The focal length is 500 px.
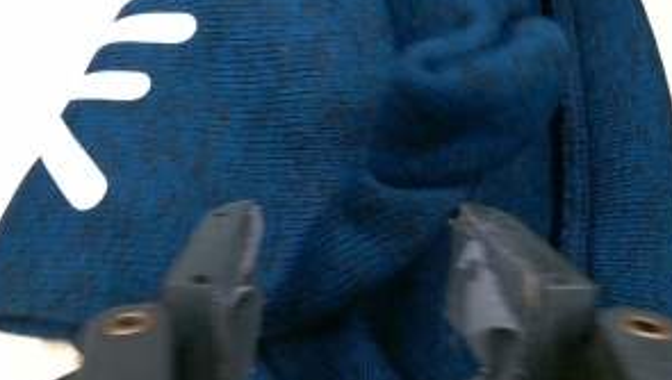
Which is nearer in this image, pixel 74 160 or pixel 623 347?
pixel 623 347

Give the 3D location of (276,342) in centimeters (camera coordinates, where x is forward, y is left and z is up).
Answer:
(12.6, 1.5, -4.0)

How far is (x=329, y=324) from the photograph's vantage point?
0.128 metres

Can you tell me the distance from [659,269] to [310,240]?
0.096 m

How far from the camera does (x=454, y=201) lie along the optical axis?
0.129m

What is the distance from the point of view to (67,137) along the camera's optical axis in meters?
0.150

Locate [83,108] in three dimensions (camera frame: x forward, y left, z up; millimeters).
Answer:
(151, 79, 25)

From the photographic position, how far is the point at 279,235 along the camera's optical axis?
0.428 feet

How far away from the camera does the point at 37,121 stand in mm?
192

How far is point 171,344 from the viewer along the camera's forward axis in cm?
6.2

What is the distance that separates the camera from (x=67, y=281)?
0.133 metres

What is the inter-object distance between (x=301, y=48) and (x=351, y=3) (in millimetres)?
19

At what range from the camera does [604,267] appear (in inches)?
5.55

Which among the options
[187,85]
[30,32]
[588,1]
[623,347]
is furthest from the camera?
[30,32]

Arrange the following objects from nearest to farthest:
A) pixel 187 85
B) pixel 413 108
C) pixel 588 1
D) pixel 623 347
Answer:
pixel 623 347 → pixel 413 108 → pixel 187 85 → pixel 588 1

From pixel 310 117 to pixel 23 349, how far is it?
0.359 feet

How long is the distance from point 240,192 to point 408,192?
0.148ft

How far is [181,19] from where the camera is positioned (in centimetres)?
14.9

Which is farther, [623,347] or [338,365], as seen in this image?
[338,365]

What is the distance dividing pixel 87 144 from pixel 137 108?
19mm

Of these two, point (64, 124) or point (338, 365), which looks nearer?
point (338, 365)

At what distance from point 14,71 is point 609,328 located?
23.6cm

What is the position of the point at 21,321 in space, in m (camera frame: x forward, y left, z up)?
(0.136, 0.091, -0.038)
